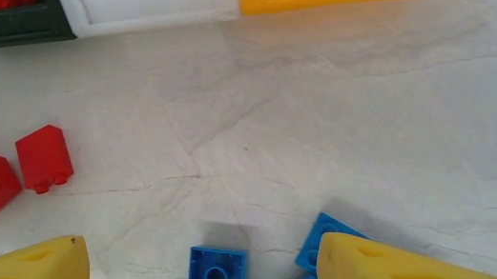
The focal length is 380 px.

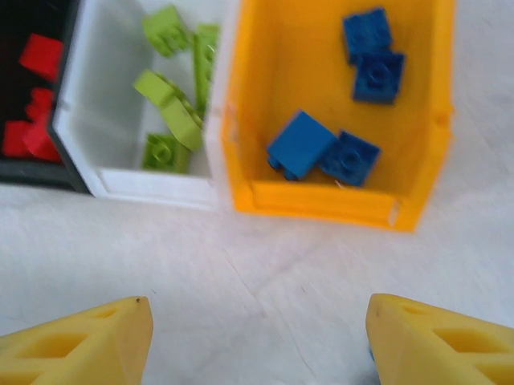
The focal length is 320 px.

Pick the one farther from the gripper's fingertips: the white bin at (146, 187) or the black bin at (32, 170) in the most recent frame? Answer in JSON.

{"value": "black bin"}

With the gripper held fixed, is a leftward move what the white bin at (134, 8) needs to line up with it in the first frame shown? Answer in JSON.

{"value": false}

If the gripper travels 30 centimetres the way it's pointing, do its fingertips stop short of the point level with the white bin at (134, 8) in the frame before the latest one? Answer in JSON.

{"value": false}

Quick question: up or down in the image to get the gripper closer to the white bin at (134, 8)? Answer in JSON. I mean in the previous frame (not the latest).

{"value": "up"}

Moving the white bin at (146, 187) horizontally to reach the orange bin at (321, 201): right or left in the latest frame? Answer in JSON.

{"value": "right"}

